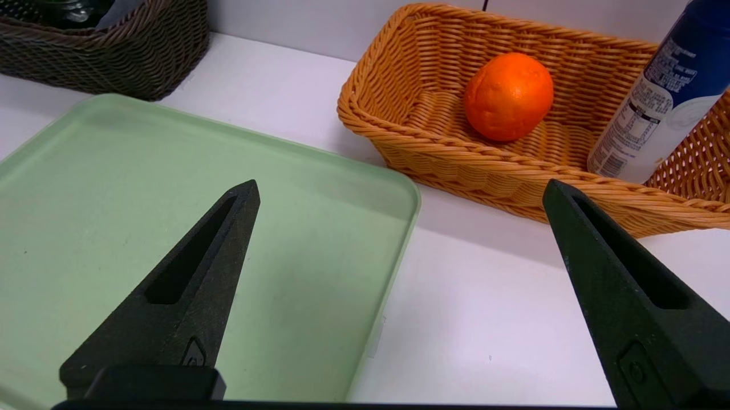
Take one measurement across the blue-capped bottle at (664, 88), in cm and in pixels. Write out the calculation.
True span ≈ 4.9 cm
Endpoints: (641, 73), (704, 115)
Span in pixels = sqrt((704 - 641)^2 + (115 - 73)^2) = 76 px
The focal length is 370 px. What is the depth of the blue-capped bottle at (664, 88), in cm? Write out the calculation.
Distance = focal length * true span / span in pixels = 370 * 4.9 / 76 = 23.9 cm
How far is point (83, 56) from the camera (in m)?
0.330
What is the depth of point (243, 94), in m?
0.423
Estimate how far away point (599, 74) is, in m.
0.346
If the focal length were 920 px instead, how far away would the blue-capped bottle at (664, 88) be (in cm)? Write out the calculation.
Distance = focal length * true span / span in pixels = 920 * 4.9 / 76 = 59.3 cm
